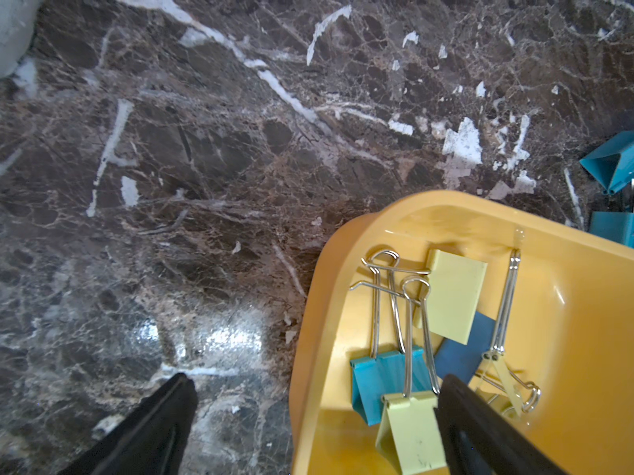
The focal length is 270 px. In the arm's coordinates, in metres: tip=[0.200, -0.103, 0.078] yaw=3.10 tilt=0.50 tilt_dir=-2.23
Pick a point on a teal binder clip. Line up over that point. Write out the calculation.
Teal binder clip: pixel (619, 157)
Going straight down, the gripper lands at: (315, 384)
Error right in the image ≈ 0.264 m
Error up in the image ≈ 0.098 m
Image right, in the arm's axes = (cos(yaw), sin(yaw)) = (cos(3.10), sin(3.10)) = (-0.999, 0.042)
Image up, in the arm's axes = (-sin(yaw), cos(yaw)) = (-0.042, -0.999)
Move = error right × image right + error up × image up = 0.264 × (-0.999, 0.042) + 0.098 × (-0.042, -0.999) = (-0.268, -0.087) m
Target = tip + move = (0.200, -0.103) + (-0.268, -0.087) = (-0.068, -0.190) m
Length of the move = √((-0.268)² + (-0.087)²) = 0.282 m
Lined up before moving (within 0.02 m)? 0.282 ≥ 0.02, so no
